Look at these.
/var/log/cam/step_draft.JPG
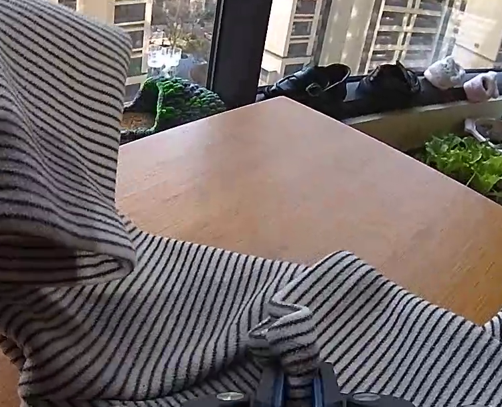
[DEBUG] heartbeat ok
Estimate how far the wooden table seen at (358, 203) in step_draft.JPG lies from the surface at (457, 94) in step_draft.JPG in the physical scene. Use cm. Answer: About 141.9 cm
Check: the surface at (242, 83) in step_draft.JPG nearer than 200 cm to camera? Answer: Yes
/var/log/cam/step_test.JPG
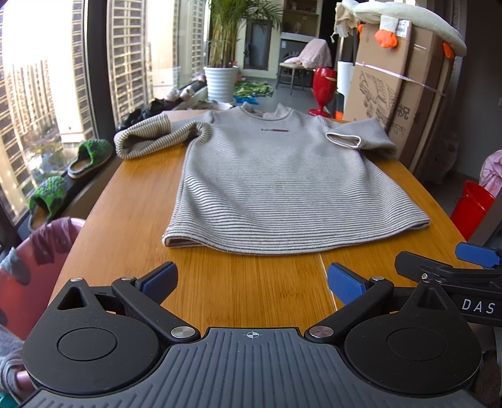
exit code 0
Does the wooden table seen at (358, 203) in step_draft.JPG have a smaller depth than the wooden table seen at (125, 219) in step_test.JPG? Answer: No
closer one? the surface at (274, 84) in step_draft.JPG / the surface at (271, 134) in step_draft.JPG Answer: The surface at (271, 134) in step_draft.JPG
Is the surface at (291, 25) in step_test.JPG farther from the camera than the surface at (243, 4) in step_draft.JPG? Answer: Yes
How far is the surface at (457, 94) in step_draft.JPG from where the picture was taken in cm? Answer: About 155.7 cm
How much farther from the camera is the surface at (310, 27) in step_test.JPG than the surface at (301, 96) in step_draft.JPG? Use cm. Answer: 204.3 cm
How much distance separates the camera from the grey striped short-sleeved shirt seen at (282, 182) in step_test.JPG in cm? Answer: About 31.1 cm
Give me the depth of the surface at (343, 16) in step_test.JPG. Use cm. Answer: About 105.7 cm
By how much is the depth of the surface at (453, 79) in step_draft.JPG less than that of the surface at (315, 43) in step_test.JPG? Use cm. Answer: 120.6 cm
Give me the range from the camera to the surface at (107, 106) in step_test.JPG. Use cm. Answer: About 86.5 cm
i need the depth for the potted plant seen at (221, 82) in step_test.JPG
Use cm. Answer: About 191.7 cm
